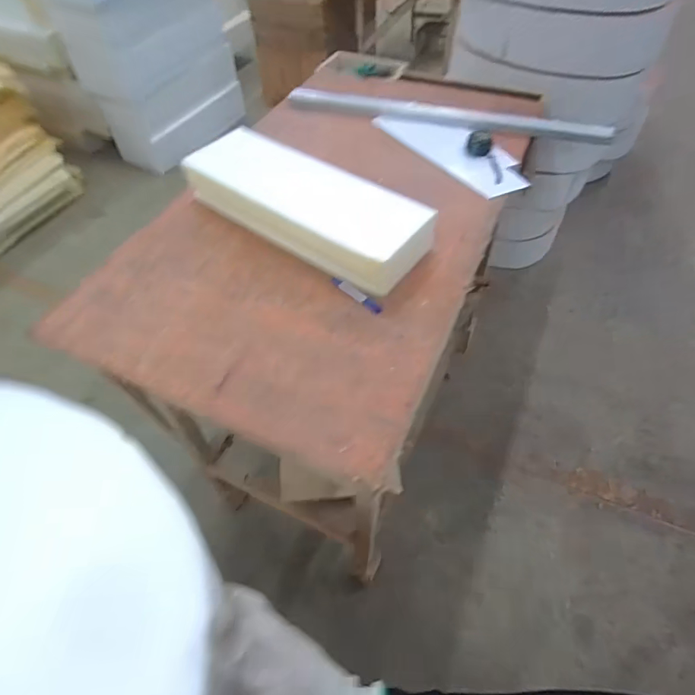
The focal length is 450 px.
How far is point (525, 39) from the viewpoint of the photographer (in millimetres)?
1508

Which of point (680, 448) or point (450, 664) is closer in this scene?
point (450, 664)

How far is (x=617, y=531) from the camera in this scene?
129.3cm

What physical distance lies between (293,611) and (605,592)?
835mm

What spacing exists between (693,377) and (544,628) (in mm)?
1165

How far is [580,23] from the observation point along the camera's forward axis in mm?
1434

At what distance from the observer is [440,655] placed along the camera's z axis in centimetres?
112.8

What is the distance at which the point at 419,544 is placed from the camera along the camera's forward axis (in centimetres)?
124.5

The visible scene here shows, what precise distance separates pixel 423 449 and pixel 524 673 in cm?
57.9

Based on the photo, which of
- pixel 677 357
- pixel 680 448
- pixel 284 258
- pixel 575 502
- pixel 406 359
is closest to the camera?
pixel 406 359

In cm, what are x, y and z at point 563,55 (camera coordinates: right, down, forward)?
(72.0, -97.1, 150.1)

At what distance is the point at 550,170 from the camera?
1708 millimetres

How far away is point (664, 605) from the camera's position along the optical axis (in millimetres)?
1181

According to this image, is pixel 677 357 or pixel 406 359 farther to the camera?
pixel 677 357

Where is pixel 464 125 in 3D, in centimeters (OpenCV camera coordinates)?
(32.1, -61.2, 124.1)

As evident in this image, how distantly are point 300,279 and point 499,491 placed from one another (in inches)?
35.75

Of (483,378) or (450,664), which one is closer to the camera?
(450,664)

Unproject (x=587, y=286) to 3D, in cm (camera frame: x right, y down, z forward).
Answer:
(105.7, -27.0, 198.6)

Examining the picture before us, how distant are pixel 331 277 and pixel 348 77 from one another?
106.0 centimetres

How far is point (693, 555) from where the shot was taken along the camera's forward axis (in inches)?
48.70

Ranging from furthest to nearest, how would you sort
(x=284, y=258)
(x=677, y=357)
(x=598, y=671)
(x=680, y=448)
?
(x=677, y=357) > (x=680, y=448) > (x=598, y=671) > (x=284, y=258)

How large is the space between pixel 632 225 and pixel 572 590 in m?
1.534

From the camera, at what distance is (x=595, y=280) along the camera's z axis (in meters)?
1.970
